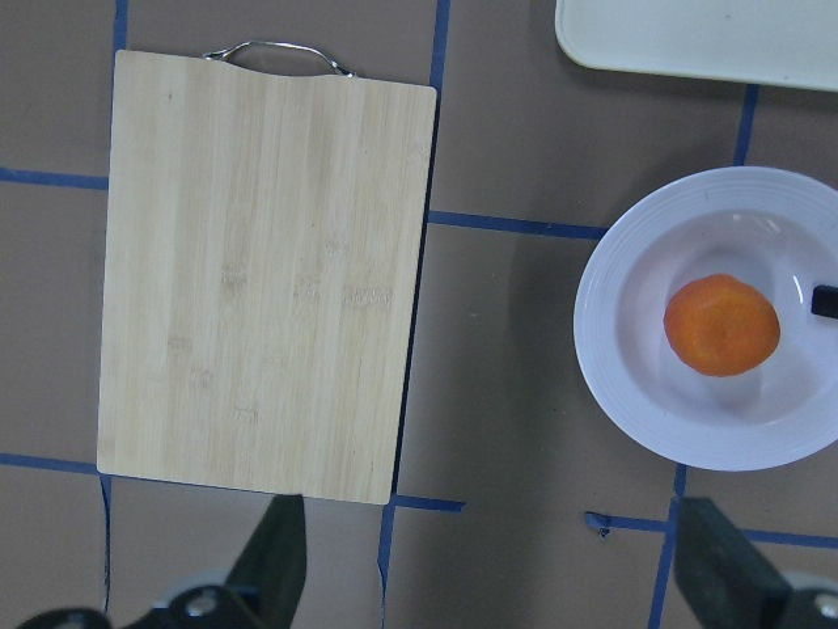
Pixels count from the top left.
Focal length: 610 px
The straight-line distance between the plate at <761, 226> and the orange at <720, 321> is 8 cm.
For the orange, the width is 8 cm.
